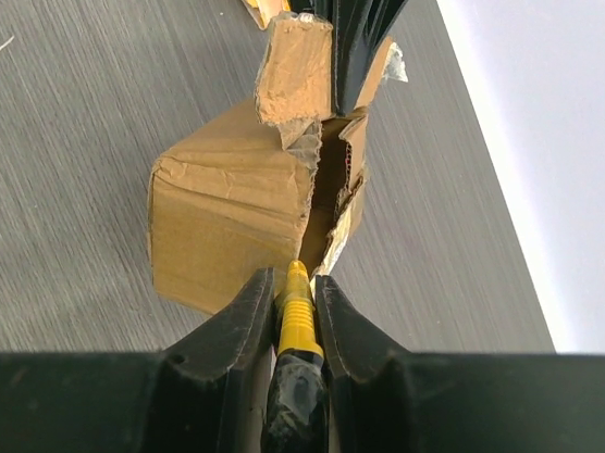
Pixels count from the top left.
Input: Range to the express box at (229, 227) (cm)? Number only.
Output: 18
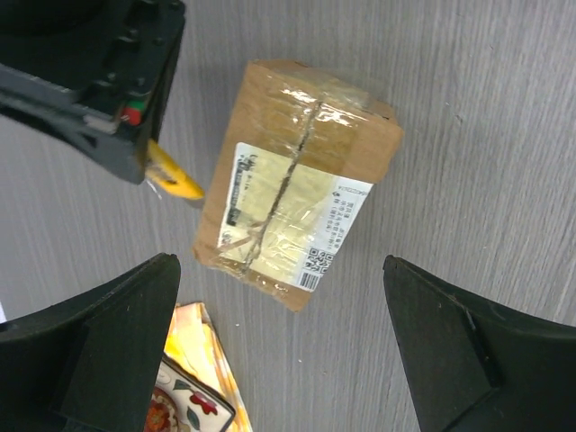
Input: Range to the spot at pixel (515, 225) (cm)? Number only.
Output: 23
